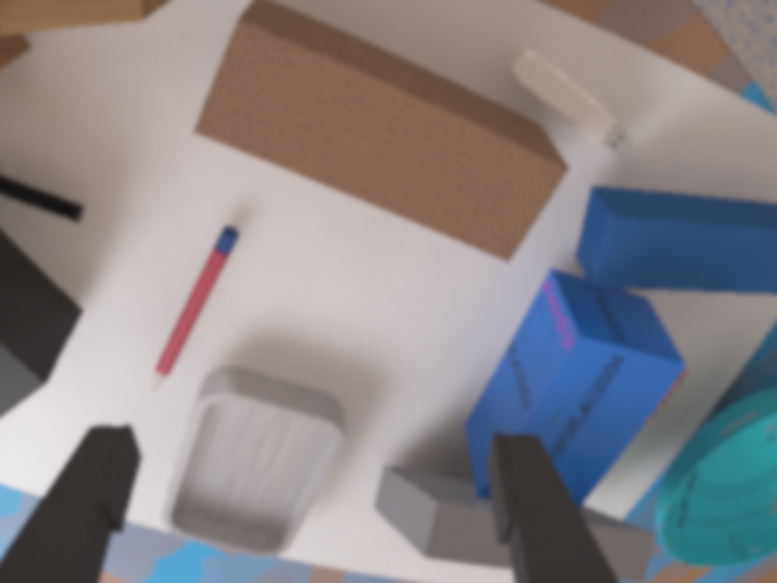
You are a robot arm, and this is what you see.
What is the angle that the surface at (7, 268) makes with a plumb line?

0 deg

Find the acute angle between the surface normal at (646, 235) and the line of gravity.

1 deg

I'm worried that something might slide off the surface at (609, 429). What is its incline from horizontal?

0 deg

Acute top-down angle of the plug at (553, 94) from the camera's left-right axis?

36 deg

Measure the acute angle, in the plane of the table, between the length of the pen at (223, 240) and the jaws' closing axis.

61 deg

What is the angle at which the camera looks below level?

56 deg

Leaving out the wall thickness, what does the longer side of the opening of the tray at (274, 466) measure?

0.10m

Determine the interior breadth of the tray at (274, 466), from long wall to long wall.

0.06m

